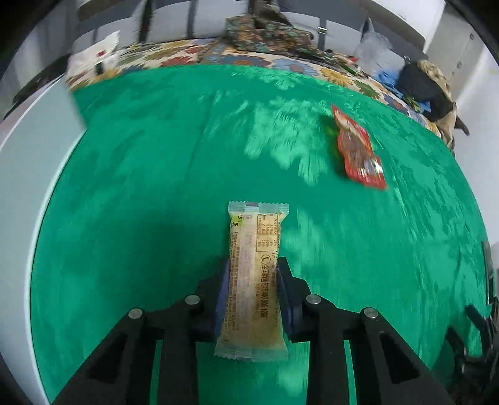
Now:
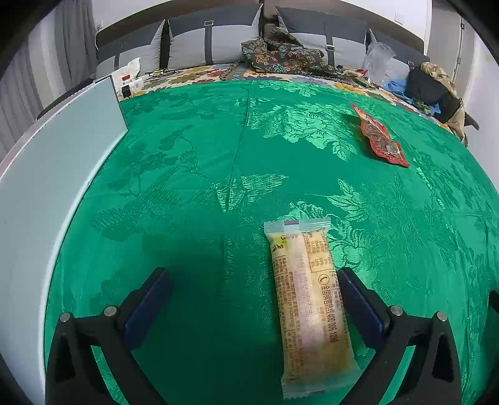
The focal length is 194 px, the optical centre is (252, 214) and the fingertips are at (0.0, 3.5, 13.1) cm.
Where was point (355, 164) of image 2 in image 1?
[322, 188]
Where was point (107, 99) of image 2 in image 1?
[60, 105]
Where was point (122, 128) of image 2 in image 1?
[80, 129]
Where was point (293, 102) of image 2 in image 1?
[265, 97]
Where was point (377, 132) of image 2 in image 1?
[356, 146]
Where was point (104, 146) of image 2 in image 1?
[65, 146]
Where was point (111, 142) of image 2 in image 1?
[72, 142]
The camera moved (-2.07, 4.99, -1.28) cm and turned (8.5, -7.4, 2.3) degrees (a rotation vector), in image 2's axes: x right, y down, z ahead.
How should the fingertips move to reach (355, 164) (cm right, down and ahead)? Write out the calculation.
In image 1: (322, 188)
Lens distortion: too large to triangulate
Depth ≈ 17.5 cm
Right of the camera ≈ 10.7 cm
Down from the camera ≈ -5.3 cm
Offset = (right, down, depth) - fingertips = (10.7, -5.3, 17.5) - (0.0, 3.5, 13.1) = (10.7, -8.8, 4.4) cm
Would closing now pinch that exact spot? no
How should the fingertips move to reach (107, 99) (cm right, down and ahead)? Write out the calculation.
In image 1: (60, 105)
Lens distortion: large, but it has little effect on this depth
Corrected for the turn = (60, 105) rotated by (-8.5, 7.4, -2.3) degrees = (111, 155)
Disparity in y = 155 - 99 = 56 px
Pixels from centre = 155 - 214 = -59 px
Depth = (focal length · move down - pixels from centre · move ahead) / disparity = (194 · 4.99 - (-59) · (-1.28)) / 56 = (968.06 - 75.52) / 56 = 892.54 / 56 = 15.9 cm
Right of the camera ≈ -18.5 cm
Down from the camera ≈ -14.7 cm
Offset = (right, down, depth) - fingertips = (-18.5, -14.7, 15.9) - (0.0, 3.5, 13.1) = (-18.5, -18.2, 2.8) cm
Would closing now pinch that exact spot? no
